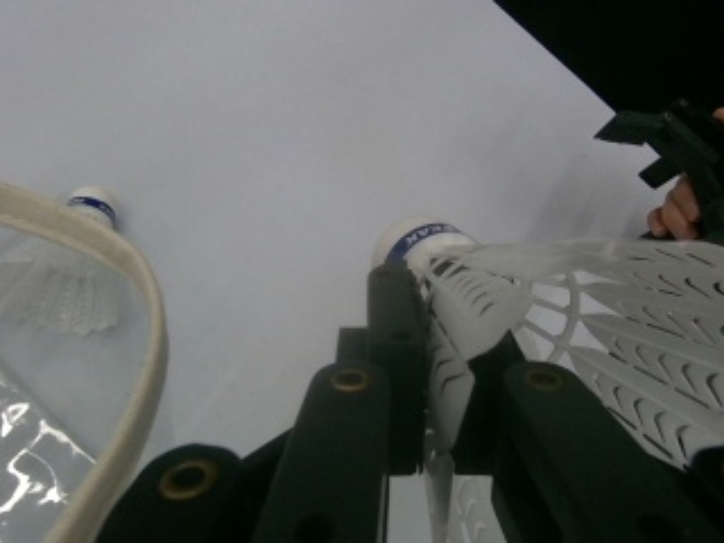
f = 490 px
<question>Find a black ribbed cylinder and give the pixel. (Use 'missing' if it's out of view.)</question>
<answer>missing</answer>
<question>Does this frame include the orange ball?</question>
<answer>No</answer>
<question>Find the held shuttlecock. Give the pixel, then the depth in centimetres. (Use 'missing' if it's out of view.)</question>
<answer>(616, 329), 16.0 centimetres</answer>
<question>Looking at this photo, is the spot at pixel (216, 335) or the spot at pixel (415, 356) farther from where the picture was taken?</question>
<answer>spot at pixel (216, 335)</answer>
<question>Locate the white table with one point. (Use 'missing' if it's out of view.)</question>
<answer>(265, 145)</answer>
